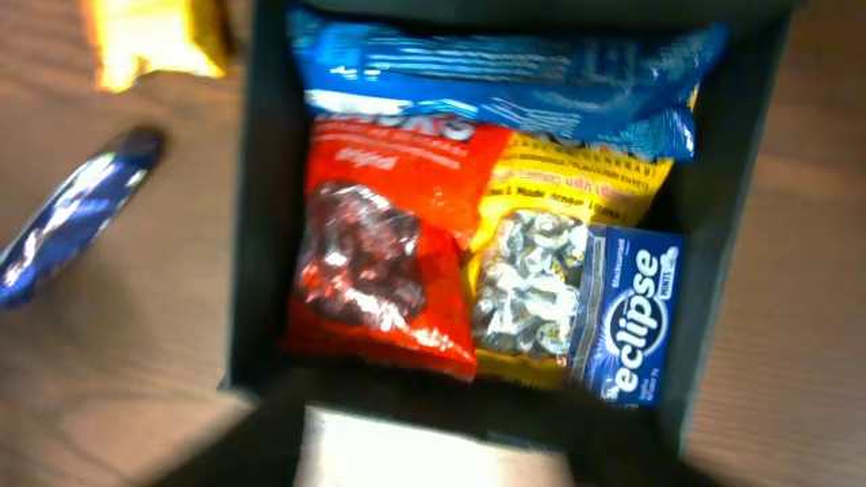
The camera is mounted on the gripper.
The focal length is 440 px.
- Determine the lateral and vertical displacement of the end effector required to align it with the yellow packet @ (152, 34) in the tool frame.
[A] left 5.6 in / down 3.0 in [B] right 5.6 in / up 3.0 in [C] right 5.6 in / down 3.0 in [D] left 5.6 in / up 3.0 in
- [D]
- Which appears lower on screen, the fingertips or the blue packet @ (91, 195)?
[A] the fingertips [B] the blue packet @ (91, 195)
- [A]
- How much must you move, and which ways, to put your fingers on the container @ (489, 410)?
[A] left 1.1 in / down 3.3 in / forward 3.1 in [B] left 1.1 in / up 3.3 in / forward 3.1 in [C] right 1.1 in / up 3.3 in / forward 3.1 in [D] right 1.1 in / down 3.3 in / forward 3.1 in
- [D]
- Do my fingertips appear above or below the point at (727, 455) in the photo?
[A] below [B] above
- [B]
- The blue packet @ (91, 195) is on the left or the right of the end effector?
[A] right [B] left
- [B]
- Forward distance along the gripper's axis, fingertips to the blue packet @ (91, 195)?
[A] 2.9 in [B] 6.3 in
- [B]
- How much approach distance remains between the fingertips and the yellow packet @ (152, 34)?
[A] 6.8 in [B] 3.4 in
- [A]
